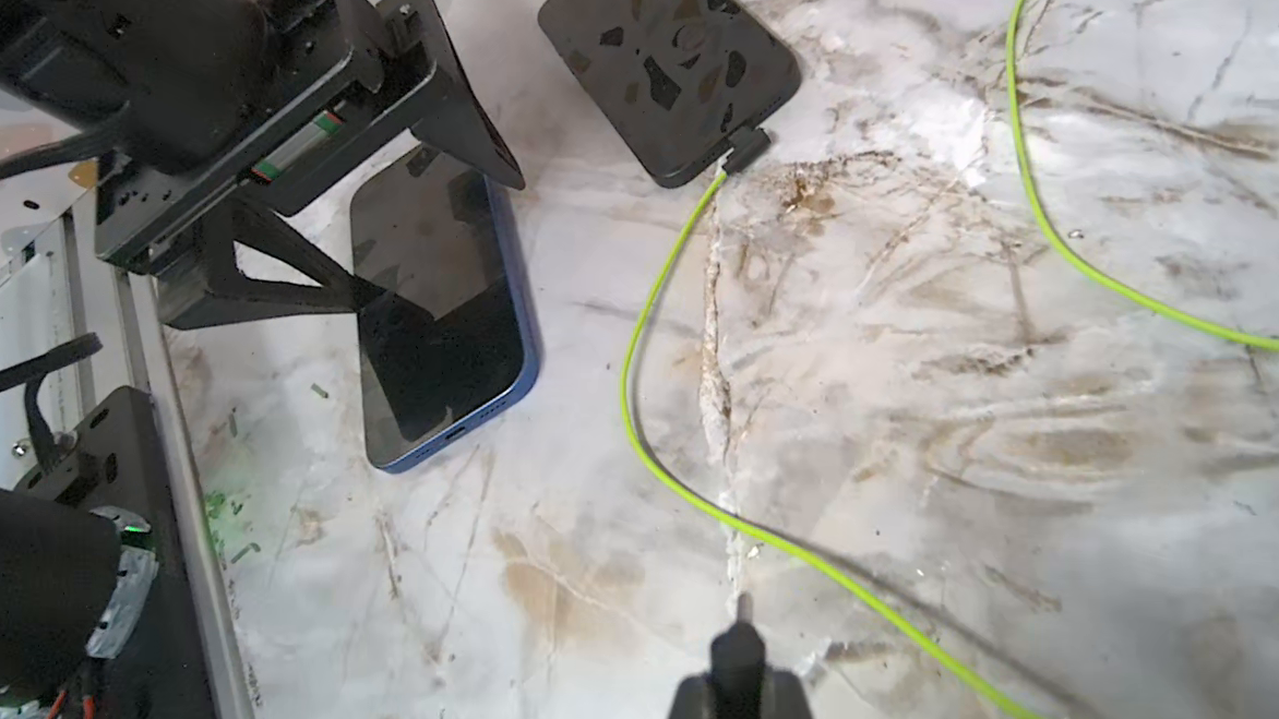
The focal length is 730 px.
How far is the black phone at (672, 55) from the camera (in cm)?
30.0
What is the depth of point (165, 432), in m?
0.328
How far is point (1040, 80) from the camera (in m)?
0.245
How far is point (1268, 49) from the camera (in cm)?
22.0
